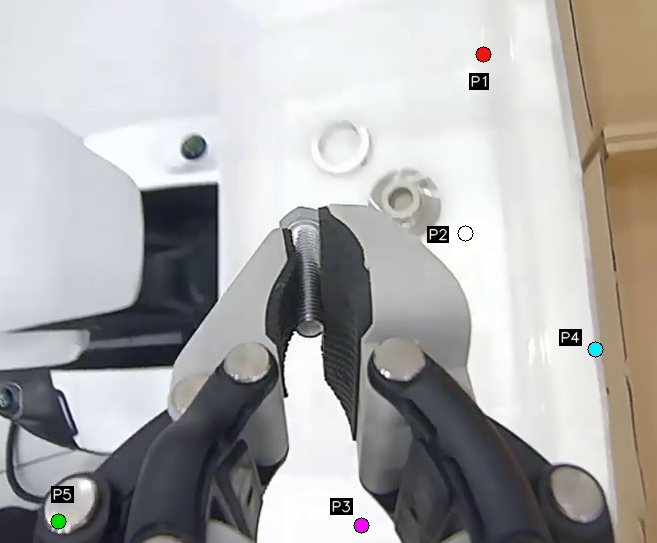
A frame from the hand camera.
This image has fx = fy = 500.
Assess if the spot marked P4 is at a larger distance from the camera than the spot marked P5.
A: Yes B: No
A
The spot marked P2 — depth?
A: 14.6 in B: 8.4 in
A
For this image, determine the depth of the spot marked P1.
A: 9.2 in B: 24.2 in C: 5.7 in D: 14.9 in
D
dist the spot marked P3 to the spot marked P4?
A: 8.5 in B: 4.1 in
A
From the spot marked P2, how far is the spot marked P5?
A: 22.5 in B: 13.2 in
B
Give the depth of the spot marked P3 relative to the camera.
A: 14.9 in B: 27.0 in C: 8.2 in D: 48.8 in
A
